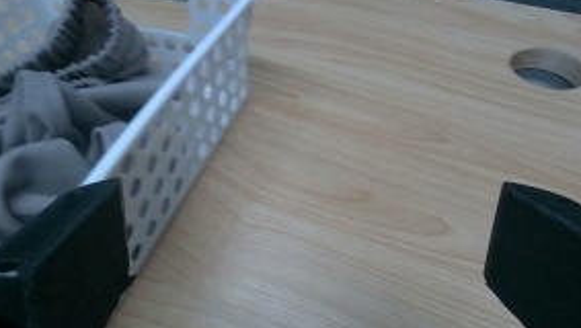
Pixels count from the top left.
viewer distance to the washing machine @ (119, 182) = Washing machine not found.
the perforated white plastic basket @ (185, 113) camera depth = 21.3 cm.
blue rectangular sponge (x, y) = Not found.
